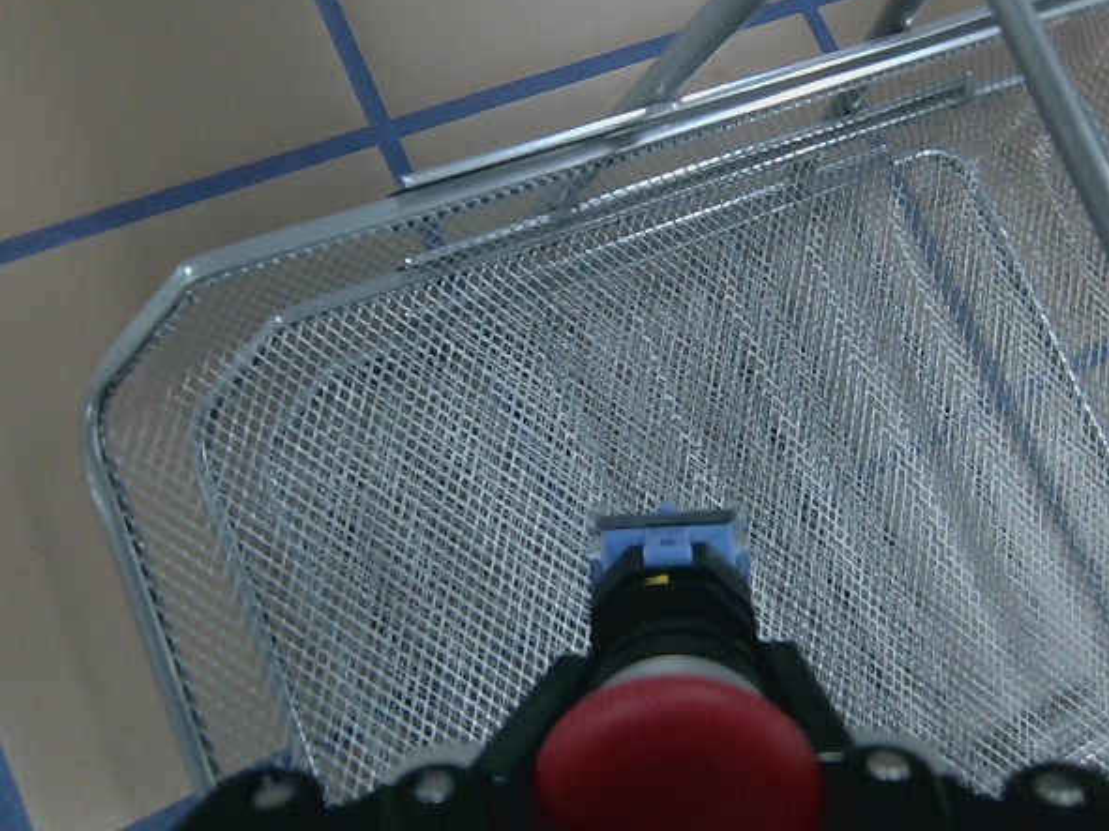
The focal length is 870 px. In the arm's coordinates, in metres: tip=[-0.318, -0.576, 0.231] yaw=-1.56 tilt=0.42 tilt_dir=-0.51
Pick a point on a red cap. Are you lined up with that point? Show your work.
Red cap: at (682, 751)
Where the gripper would land: (668, 694)
Offset right in the picture ≈ -0.011 m
Offset up in the picture ≈ -0.003 m
Picture right, in the arm's axes = (cos(yaw), sin(yaw)) = (cos(-1.56), sin(-1.56)) = (0.011, -1.000)
Picture up, in the arm's axes = (-sin(yaw), cos(yaw)) = (1.000, 0.011)
Move = offset right × picture right + offset up × picture up = -0.011 × (0.011, -1.000) + (-0.003) × (1.000, 0.011) = (-0.003, 0.011) m
Goal = tip + move = (-0.318, -0.576) + (-0.003, 0.011) = (-0.321, -0.565) m
Length of the move = √((-0.003)² + 0.011²) = 0.011 m
Lined up (within 0.02 m)? 0.011 < 0.02, so yes
